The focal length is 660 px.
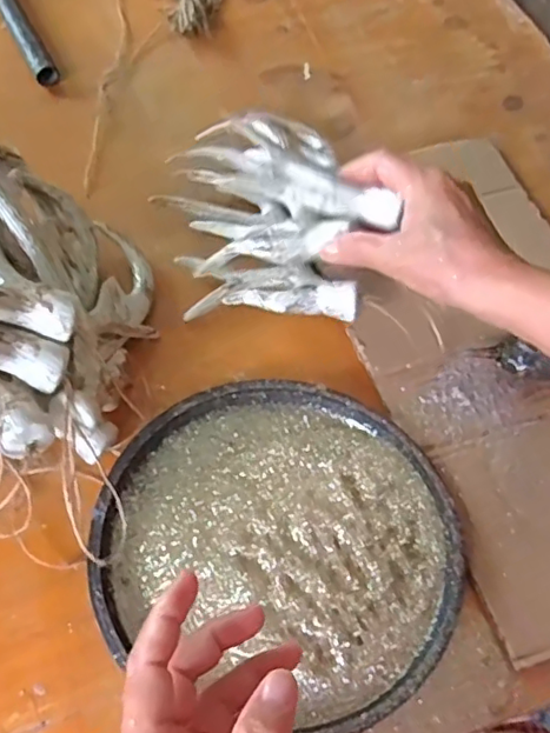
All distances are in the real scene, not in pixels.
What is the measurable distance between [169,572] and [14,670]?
4.17 inches

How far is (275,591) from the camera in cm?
40.7

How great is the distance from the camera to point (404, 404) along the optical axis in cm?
48.9

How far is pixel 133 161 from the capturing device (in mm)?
606

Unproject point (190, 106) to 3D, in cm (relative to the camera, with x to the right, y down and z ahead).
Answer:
(-8.0, -24.3, 65.3)

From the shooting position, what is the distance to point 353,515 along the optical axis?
438mm

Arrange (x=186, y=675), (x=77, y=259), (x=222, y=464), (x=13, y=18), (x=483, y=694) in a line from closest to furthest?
1. (x=186, y=675)
2. (x=483, y=694)
3. (x=222, y=464)
4. (x=77, y=259)
5. (x=13, y=18)

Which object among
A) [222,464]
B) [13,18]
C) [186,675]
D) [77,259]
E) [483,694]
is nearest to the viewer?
[186,675]

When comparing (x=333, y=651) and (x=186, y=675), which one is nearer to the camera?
(x=186, y=675)

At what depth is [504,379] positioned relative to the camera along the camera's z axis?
1.653 ft

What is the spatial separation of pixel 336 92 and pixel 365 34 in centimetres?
10.2

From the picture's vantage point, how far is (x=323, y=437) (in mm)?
469

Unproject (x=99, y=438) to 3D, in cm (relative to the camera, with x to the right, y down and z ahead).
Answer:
(-11.5, 4.7, 43.0)

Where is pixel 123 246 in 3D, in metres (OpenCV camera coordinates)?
(-0.121, -0.094, 0.541)

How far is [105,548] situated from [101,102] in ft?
1.457

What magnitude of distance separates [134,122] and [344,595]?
467 millimetres

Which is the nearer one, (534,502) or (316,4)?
(534,502)

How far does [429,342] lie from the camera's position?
1.667 ft

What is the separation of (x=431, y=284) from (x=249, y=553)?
0.201 m

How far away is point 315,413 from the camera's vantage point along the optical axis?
48.2 centimetres

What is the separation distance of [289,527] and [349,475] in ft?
0.185

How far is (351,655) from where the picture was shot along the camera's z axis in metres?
0.390

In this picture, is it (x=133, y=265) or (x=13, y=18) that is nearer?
(x=133, y=265)
